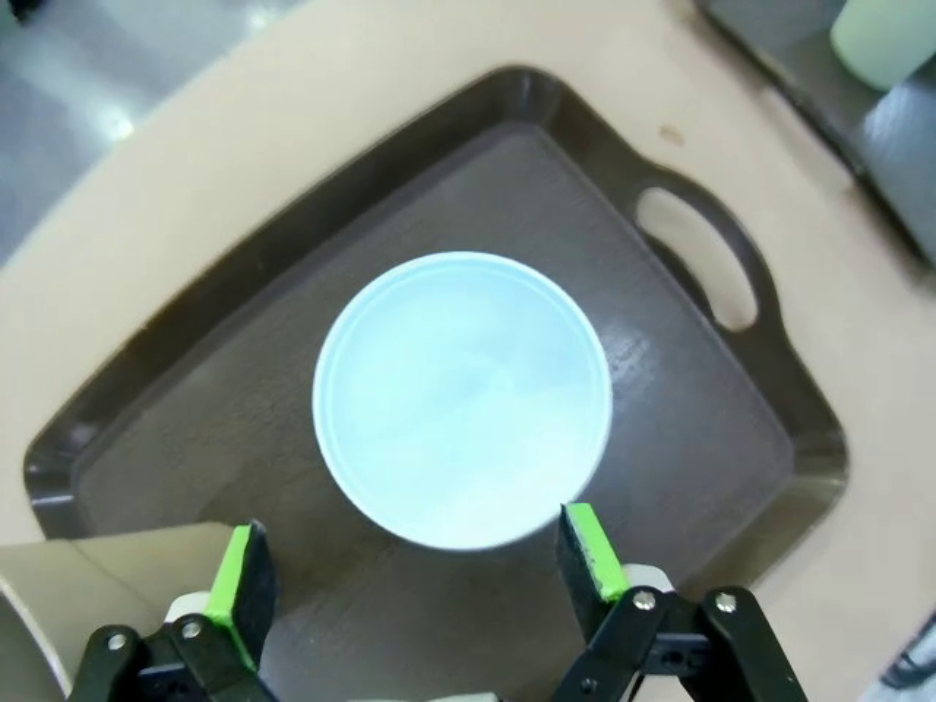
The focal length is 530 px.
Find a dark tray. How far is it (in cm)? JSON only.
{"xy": [190, 430], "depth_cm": 25.8}
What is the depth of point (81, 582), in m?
0.113
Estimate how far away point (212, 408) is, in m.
0.259
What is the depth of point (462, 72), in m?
0.284
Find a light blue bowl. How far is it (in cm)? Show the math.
Position in the image: (462, 383)
Endpoints: (312, 400), (610, 400)
Span in pixels = 610 - 312 = 298 px
True span ≈ 11.3 cm
Depth = focal length · true span / span in pixels = 530 · 11.3 / 298 = 20.1 cm
